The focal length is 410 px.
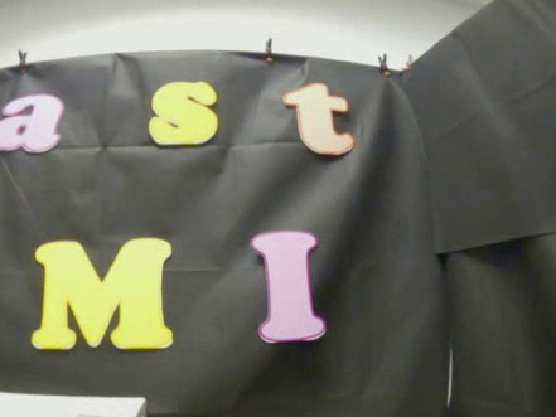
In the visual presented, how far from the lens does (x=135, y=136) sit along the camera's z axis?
1075 mm

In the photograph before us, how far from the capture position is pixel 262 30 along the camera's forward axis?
55.82 inches

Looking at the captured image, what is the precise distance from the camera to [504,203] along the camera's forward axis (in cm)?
83.6

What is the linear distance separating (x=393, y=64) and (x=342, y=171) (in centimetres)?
67.5

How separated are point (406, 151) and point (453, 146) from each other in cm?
16.2

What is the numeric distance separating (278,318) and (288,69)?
34.69 inches

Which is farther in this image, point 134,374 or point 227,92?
point 227,92

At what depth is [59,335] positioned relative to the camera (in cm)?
81.2

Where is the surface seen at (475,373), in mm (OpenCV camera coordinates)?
(496, 400, 812)

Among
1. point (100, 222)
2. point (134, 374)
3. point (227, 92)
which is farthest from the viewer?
point (227, 92)

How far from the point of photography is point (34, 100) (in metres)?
1.013

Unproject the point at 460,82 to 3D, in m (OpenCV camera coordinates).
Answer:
(0.514, -0.427, 1.005)

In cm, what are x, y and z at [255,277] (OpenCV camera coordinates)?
(-5.4, 19.0, 96.6)

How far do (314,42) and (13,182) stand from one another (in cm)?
116.0

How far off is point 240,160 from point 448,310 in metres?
0.711

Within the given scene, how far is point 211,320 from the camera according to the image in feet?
2.982

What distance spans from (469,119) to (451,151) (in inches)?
4.70

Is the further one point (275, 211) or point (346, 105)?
point (346, 105)

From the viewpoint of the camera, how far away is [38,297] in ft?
2.747

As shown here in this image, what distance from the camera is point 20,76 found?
1024 mm

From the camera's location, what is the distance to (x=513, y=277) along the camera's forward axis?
2.562 feet

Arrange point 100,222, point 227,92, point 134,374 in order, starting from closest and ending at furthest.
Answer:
point 134,374 < point 100,222 < point 227,92
